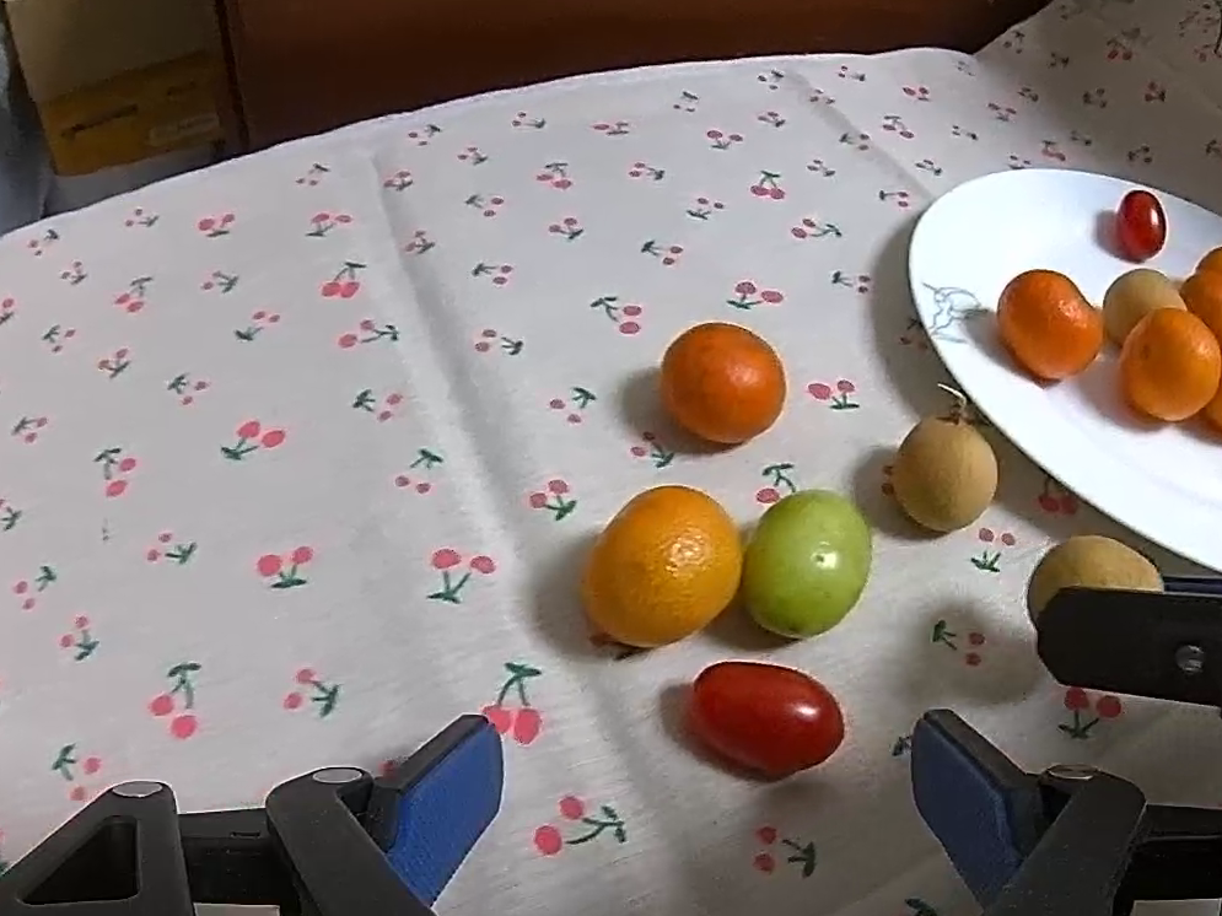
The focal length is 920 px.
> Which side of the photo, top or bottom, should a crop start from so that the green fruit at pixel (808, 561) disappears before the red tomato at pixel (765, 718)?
Top.
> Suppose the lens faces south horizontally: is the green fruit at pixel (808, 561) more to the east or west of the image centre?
West.
